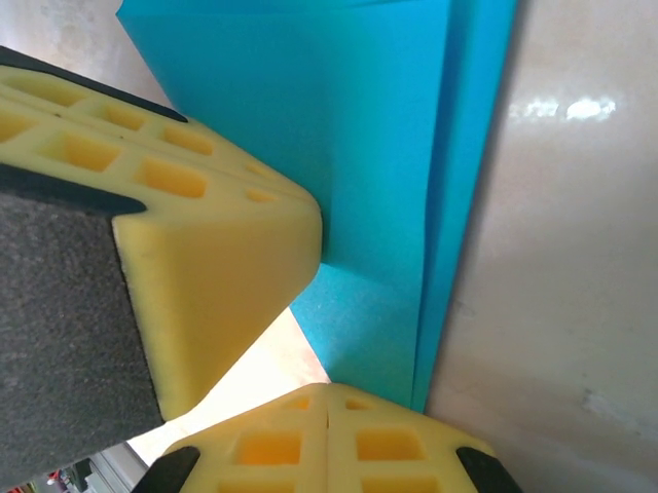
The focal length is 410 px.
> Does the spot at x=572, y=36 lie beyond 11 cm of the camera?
No
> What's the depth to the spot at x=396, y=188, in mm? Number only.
64
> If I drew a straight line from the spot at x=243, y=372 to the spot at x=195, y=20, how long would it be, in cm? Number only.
8.9
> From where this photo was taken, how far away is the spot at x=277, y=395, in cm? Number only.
10.8
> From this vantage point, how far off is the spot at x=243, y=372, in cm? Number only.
11.7
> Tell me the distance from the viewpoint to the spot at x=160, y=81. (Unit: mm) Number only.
89
